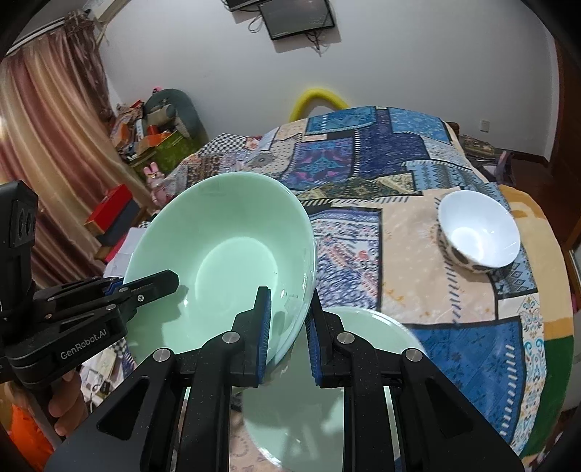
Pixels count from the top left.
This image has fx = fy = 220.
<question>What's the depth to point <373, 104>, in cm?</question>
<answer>Around 119.9 cm.</answer>
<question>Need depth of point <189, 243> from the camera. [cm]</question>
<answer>Around 17.4 cm.</answer>
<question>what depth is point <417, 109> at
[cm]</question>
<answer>Around 112.2 cm.</answer>
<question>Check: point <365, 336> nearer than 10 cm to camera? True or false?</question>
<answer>False.</answer>
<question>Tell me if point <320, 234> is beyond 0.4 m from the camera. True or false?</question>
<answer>False.</answer>
